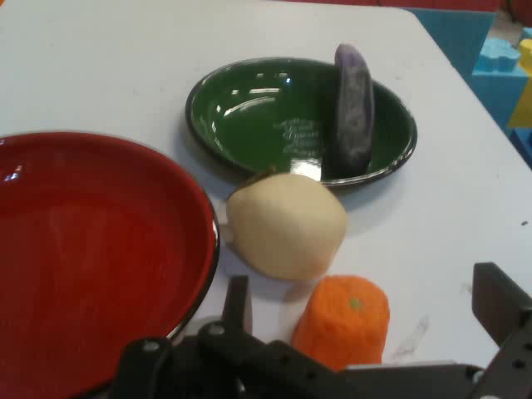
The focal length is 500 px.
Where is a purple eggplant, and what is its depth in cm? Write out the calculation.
Position in the image: (354, 108)
Endpoints: (336, 109), (373, 111)
Size in pixels = √((373 − 336)² + (111 − 109)²) = 37 px
Physical size ≈ 3.5 cm
Depth = focal length × physical size / size in pixels = 500 × 3.5 / 37 = 47.3 cm
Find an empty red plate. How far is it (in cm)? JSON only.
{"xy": [91, 240], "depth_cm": 37.6}
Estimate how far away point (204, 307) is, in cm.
34.8
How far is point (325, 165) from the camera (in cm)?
47.7
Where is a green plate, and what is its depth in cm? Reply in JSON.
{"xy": [249, 113], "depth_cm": 52.9}
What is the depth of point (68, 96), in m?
0.522
